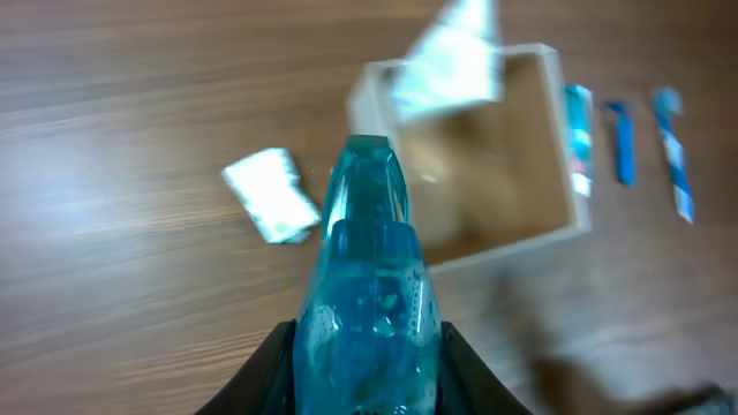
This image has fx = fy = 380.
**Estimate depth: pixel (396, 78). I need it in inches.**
12.9 in

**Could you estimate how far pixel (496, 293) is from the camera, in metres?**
0.455 m

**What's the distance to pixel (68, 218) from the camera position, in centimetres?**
34.9 cm

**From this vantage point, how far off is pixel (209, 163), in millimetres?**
380 mm

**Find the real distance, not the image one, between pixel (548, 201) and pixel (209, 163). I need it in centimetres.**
35.9 cm

